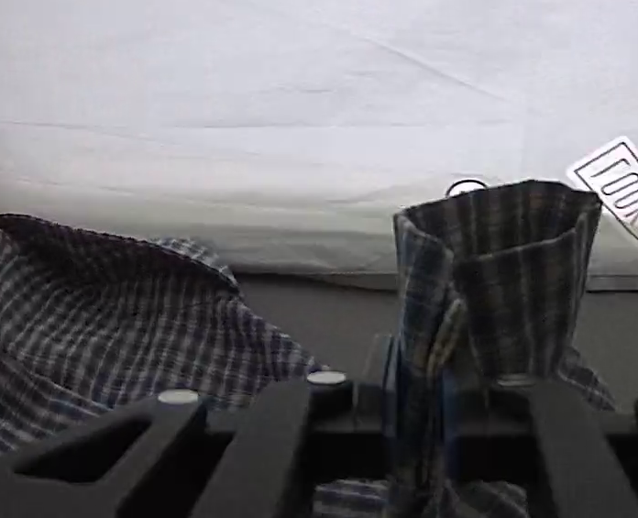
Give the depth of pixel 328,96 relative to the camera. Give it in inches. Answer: 14.7 inches
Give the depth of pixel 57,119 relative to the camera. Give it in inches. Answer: 15.8 inches
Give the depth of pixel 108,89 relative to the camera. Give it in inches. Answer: 15.0 inches
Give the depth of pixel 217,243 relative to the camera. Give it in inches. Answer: 17.2 inches
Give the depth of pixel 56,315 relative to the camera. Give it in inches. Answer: 14.8 inches
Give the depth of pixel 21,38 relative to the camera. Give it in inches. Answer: 14.3 inches
